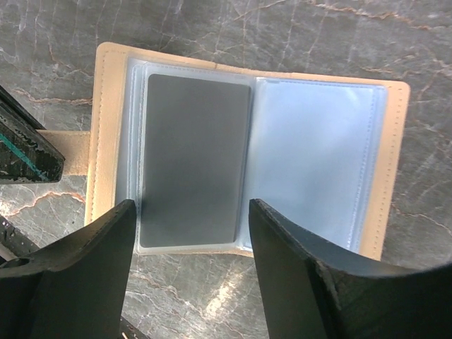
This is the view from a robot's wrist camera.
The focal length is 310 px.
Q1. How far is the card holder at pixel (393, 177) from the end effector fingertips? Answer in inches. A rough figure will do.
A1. The fingertips are 4 inches from the card holder at pixel (393, 177).

